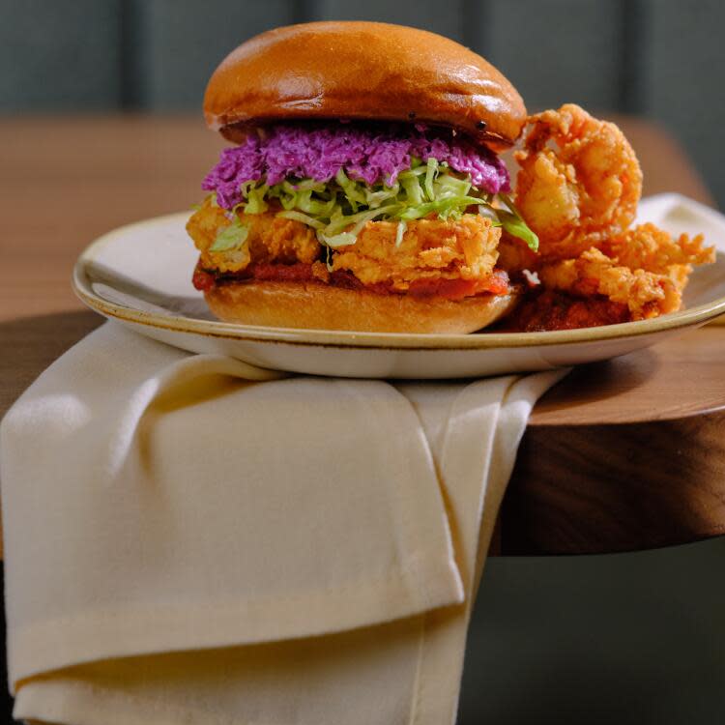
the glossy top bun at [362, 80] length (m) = 0.111
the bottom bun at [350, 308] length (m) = 0.111
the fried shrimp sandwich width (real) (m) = 0.113
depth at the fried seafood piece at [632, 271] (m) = 0.710
